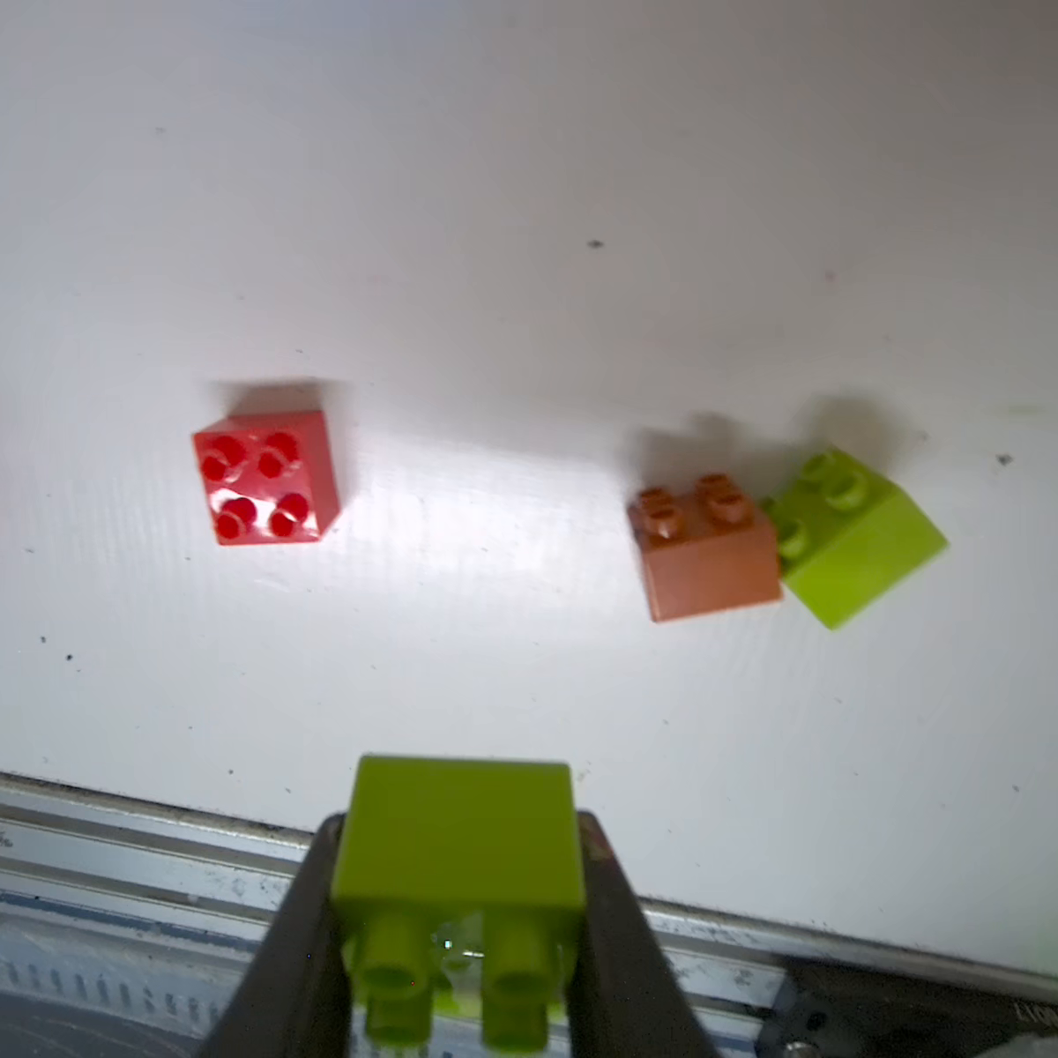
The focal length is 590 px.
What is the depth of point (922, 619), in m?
0.178
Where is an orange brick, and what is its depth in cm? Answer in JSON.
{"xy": [706, 549], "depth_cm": 14.3}
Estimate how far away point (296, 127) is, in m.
0.149
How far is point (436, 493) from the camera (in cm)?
17.9
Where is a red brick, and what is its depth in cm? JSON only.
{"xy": [264, 477], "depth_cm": 16.1}
